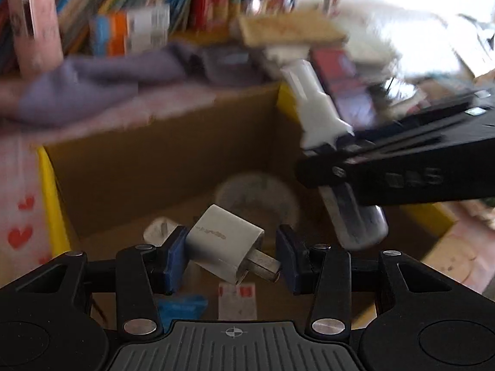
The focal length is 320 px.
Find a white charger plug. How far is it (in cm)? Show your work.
Pixel: (223, 243)
Endpoints: (221, 278), (249, 223)
Size in pixels = sqrt((249 - 221)^2 + (278 - 223)^2) = 62 px
Physical size: about 2.7 cm
Distance = focal length * physical size / size in pixels = 320 * 2.7 / 62 = 13.9 cm
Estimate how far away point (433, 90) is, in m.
0.446
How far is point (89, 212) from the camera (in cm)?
27.7
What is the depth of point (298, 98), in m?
0.184
